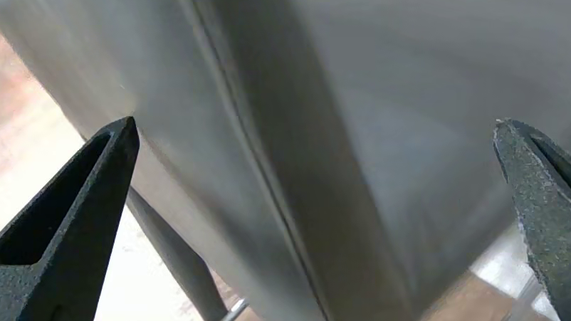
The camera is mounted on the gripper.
Seen from the camera, the spot at pixel (157,308) lies at a depth of 862 millimetres.
The distance from the camera to the spot at pixel (6,139) is 1261 millimetres.
Seen from the camera, the spot at pixel (523,278) lies at a depth of 754 millimetres.
Seen from the camera, the spot at pixel (184,274) lies at a depth of 612 millimetres.
Between the spot at pixel (452,308) and the spot at pixel (142,289), the nearer to the camera turns out to be the spot at pixel (452,308).
From where the picture was taken, the spot at pixel (55,123) is about 1272 millimetres away.
The real-world distance between the spot at pixel (142,289) and the spot at pixel (452,308) is approximately 571 millimetres.
Taking depth into account, the spot at pixel (523,278) and the spot at pixel (184,274) are 546 millimetres apart.
